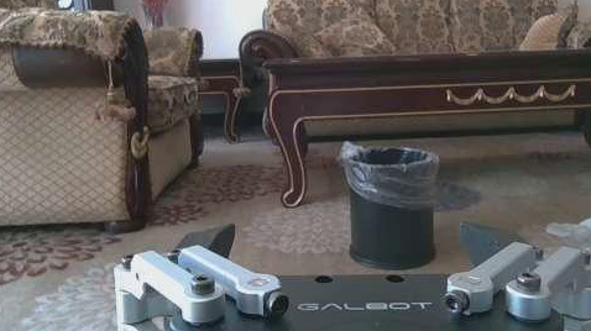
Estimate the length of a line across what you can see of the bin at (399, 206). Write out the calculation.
True span ≈ 20.9 cm
Edge pixels: (351, 204), (435, 208)
Span in pixels = sqrt((435 - 351)^2 + (208 - 204)^2) = 84 px
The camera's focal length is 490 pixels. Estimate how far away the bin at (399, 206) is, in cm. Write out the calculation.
Depth = focal length * true span / span in pixels = 490 * 20.9 / 84 = 121.9 cm
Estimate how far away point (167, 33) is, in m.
2.233
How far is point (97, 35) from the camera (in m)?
1.268
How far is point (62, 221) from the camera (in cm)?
146.2
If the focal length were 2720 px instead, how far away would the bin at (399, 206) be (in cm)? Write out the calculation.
Depth = focal length * true span / span in pixels = 2720 * 20.9 / 84 = 676.8 cm
